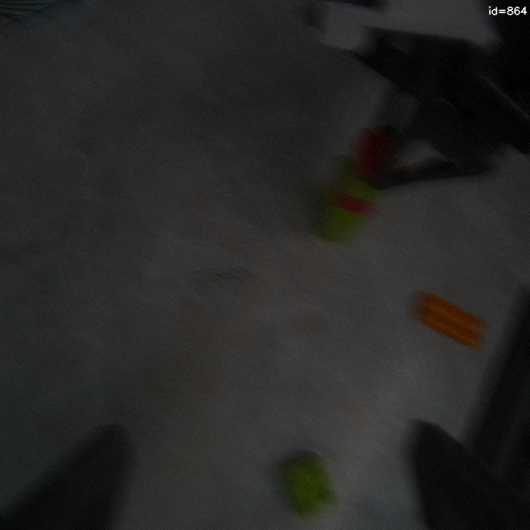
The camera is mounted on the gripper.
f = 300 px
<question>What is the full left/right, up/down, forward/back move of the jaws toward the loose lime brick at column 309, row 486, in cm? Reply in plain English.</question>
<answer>Estimate: 3.5 cm to the right, 17.0 cm down and 8.0 cm forward.</answer>
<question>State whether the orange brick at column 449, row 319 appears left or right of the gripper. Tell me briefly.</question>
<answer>Right, that's it.</answer>
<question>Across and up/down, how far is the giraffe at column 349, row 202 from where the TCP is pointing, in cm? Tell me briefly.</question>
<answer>8.0 cm to the right and 1.2 cm up.</answer>
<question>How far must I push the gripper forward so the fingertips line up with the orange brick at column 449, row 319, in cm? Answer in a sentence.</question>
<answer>It's 19.7 cm.</answer>
